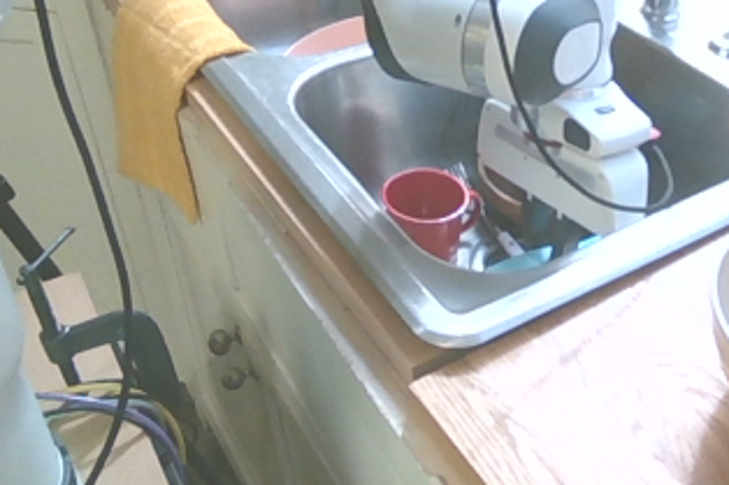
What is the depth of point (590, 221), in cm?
79.3
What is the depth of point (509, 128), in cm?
86.2
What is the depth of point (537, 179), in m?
0.842
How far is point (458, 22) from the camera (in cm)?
68.0
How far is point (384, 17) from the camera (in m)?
0.706
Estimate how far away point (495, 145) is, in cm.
88.4
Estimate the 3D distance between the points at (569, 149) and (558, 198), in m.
0.065
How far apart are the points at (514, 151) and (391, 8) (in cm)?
21.8
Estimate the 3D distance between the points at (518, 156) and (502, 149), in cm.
2.5
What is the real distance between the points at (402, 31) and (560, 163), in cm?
19.7
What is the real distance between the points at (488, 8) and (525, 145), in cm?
20.4
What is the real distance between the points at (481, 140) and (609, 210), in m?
0.185
